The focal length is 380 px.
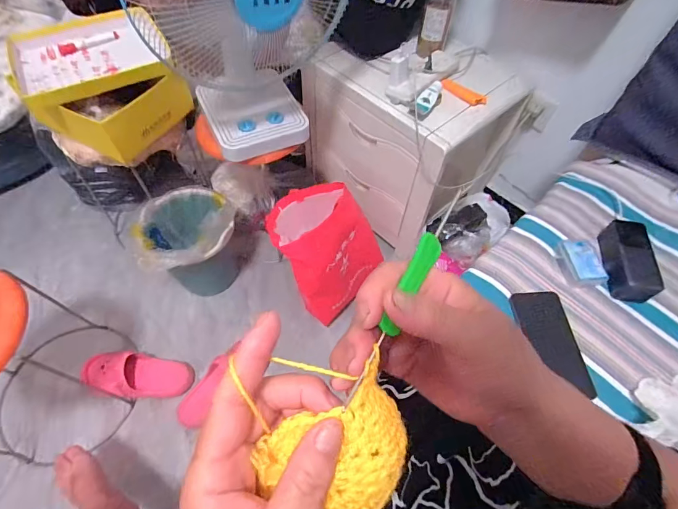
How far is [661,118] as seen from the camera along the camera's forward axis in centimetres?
74.5

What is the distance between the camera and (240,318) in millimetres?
1132

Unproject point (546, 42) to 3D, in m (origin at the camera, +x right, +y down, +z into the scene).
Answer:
(0.592, -0.604, 1.087)

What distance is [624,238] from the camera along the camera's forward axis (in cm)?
63.9

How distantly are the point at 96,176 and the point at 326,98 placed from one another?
0.82 m

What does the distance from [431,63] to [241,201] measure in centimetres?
68.8

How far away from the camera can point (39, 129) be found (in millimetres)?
1175

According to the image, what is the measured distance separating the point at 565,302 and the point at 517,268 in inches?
3.52

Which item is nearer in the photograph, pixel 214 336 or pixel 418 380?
pixel 418 380

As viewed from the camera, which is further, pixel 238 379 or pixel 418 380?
pixel 418 380

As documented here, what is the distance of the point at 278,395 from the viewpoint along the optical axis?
0.19 metres

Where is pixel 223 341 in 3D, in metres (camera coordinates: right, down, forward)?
(-0.340, 0.255, 1.117)

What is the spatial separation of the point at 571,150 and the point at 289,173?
882 millimetres

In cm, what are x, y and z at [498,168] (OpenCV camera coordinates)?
(55.1, -29.6, 131.8)

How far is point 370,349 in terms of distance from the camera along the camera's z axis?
7.22 inches

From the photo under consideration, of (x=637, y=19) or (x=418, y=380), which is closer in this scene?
(x=418, y=380)

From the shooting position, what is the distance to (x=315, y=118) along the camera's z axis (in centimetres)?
119.6

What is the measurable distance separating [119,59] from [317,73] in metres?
0.51

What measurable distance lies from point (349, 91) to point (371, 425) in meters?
0.99

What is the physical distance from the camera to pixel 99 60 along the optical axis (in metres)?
0.93

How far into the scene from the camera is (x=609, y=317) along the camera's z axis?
59.8 centimetres

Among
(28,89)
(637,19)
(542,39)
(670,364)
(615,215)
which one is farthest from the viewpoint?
(542,39)

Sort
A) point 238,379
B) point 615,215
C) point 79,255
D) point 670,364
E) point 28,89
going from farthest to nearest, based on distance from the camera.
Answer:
1. point 79,255
2. point 28,89
3. point 615,215
4. point 670,364
5. point 238,379
